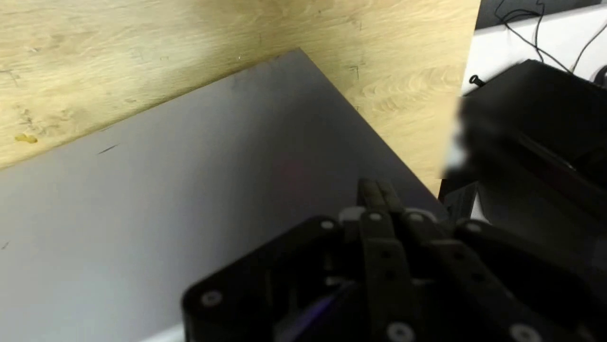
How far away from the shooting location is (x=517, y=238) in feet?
0.379

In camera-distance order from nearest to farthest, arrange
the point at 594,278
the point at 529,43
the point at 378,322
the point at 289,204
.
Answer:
the point at 378,322, the point at 594,278, the point at 289,204, the point at 529,43

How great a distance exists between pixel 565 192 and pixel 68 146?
741mm

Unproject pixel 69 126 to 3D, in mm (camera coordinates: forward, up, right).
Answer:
(408, 54, -276)

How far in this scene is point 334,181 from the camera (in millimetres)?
205

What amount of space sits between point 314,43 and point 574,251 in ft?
1.880

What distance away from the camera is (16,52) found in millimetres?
353

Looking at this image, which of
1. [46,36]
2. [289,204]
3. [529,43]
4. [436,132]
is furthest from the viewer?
[529,43]

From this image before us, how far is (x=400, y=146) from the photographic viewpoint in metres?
0.581

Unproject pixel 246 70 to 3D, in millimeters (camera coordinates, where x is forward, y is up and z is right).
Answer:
(422, 123, -72)

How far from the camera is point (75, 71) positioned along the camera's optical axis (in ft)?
1.241

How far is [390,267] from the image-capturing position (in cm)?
9.2

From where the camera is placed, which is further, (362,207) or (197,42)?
(197,42)

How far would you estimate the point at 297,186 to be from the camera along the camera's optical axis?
0.692 ft

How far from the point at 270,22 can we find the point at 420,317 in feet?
1.314

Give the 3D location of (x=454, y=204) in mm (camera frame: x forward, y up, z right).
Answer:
(885, -83, 378)

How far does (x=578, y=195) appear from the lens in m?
0.567

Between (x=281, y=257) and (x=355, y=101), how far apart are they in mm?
433

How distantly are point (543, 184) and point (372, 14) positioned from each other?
455mm

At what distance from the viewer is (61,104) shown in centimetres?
39.2

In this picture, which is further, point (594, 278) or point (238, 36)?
point (238, 36)

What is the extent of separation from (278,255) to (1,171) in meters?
0.461
